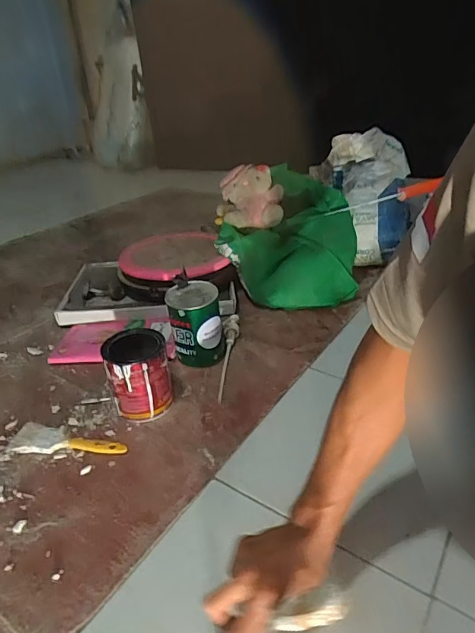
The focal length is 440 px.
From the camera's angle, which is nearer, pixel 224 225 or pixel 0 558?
pixel 0 558

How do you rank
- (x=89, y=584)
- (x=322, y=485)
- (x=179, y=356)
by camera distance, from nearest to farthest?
(x=322, y=485) → (x=89, y=584) → (x=179, y=356)

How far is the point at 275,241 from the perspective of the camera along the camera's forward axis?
106.3 centimetres

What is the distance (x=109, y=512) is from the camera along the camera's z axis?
59.4 centimetres

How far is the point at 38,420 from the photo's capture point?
0.751m

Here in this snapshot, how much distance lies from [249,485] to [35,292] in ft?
2.796

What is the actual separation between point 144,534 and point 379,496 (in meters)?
0.315

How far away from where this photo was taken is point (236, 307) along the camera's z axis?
40.69 inches

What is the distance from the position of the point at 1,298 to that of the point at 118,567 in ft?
2.773

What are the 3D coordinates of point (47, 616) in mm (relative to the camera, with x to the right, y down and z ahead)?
(-210, 331, 486)

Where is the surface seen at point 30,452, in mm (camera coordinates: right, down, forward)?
(-322, 211, 685)

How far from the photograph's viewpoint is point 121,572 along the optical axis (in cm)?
52.2

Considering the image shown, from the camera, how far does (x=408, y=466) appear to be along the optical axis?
0.619 metres

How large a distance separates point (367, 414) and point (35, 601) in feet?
1.405

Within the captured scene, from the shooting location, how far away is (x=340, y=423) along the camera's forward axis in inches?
18.27

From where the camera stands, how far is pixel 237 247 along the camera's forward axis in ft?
3.368

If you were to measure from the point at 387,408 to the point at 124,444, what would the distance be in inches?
16.78

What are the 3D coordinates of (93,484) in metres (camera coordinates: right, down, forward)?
(-0.207, 0.242, 0.633)

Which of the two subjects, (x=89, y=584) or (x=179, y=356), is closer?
(x=89, y=584)

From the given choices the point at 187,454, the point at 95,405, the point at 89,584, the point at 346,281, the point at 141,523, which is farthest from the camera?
the point at 346,281

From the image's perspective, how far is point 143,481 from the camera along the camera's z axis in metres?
0.636

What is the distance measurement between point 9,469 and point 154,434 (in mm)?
219
